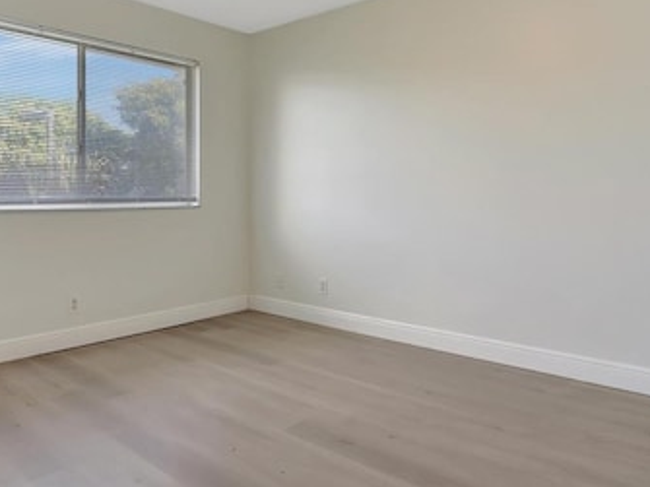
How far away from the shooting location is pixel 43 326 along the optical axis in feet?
11.7

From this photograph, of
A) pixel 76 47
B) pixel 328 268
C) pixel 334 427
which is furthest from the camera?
pixel 328 268

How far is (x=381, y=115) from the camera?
3.97 metres

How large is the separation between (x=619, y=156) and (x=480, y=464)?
1.85m

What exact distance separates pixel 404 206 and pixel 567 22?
1562 millimetres

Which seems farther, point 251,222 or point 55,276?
point 251,222

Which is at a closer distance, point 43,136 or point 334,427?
point 334,427

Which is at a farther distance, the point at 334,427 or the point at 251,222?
the point at 251,222

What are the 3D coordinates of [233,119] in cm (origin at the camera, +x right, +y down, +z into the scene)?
(-84, -114, 474)

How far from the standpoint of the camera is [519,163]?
3350mm

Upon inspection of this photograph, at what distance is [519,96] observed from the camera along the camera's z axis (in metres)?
3.31

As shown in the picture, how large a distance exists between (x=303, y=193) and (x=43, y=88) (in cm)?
212

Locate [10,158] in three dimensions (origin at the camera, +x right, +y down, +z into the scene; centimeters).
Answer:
(-204, -56, 334)

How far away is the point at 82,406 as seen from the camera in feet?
9.09

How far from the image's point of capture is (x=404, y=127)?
12.6 ft

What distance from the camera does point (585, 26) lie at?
303 cm

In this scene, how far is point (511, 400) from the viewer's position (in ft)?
9.65

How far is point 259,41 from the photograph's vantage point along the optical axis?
474 centimetres

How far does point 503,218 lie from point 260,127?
2.37 m

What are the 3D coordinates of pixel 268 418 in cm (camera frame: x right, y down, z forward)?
(-28, 83, 270)

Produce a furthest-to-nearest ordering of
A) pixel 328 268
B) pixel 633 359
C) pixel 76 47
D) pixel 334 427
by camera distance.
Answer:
pixel 328 268, pixel 76 47, pixel 633 359, pixel 334 427

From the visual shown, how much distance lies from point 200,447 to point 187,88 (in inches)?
121

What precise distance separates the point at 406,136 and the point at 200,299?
7.23 feet
